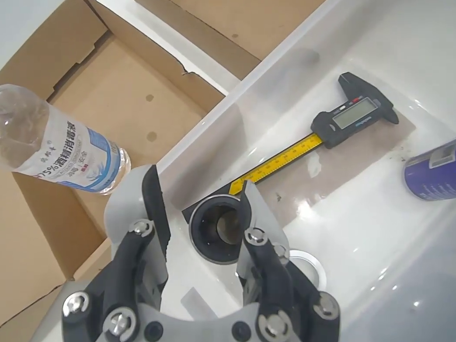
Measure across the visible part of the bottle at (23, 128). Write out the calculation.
Physical size ~ 6.2 cm
Edges: (13, 171), (33, 92)
Size in pixels = sqrt((33 - 13)**2 + (171 - 92)**2) = 81 px
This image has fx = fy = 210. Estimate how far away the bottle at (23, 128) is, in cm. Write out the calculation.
Depth = focal length * physical size / size in pixels = 210 * 6.2 / 81 = 16.1 cm
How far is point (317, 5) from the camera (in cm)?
24.3
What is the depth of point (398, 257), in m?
0.173
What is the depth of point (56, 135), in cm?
16.3
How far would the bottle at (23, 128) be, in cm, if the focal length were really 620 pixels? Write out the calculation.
Depth = focal length * physical size / size in pixels = 620 * 6.2 / 81 = 47.5 cm
